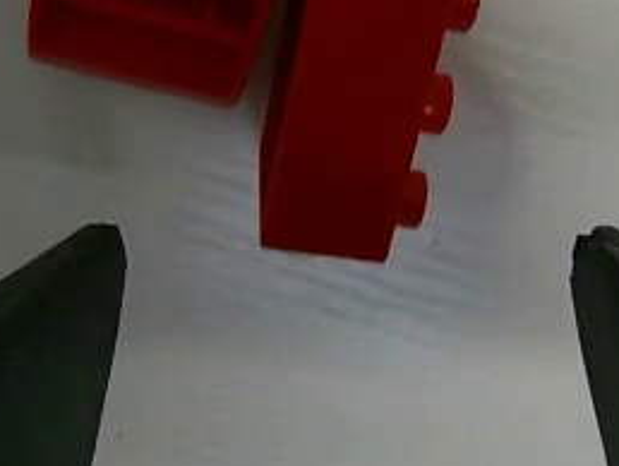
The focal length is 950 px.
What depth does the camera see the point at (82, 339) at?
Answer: 132 mm
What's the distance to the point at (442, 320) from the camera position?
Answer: 185 mm
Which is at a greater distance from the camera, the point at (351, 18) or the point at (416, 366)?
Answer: The point at (416, 366)
